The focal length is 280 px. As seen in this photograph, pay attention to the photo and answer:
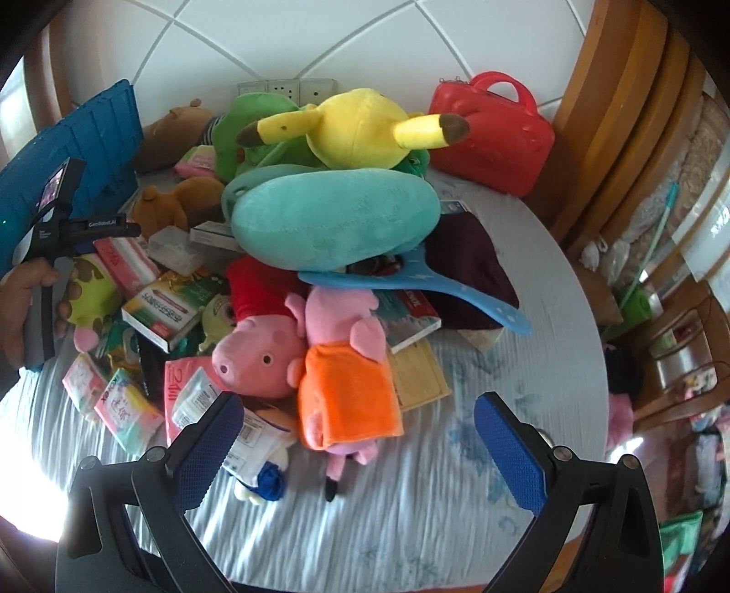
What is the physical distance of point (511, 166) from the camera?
527 mm

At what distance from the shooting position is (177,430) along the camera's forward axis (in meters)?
0.224

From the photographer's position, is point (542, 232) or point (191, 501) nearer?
point (191, 501)

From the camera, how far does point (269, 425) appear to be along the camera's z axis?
232mm

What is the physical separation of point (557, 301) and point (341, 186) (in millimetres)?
467

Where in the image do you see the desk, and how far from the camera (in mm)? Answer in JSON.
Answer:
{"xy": [502, 356], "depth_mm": 376}

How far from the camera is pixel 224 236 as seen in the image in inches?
13.92

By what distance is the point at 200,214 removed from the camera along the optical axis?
0.391m

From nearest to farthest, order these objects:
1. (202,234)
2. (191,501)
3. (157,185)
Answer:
(191,501), (202,234), (157,185)

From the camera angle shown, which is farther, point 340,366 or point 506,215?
point 506,215

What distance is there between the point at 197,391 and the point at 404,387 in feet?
0.751

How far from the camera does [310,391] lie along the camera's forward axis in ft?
0.785

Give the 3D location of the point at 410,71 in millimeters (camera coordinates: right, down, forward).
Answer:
(126, -593, 499)

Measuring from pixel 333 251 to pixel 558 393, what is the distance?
0.398m

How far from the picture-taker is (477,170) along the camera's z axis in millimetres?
576

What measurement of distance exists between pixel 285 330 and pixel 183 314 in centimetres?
14.1

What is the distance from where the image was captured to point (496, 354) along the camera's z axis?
37.7 centimetres

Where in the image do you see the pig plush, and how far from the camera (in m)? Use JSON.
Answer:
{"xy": [337, 365], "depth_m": 0.245}

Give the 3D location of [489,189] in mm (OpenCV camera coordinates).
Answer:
(335, -315, 619)
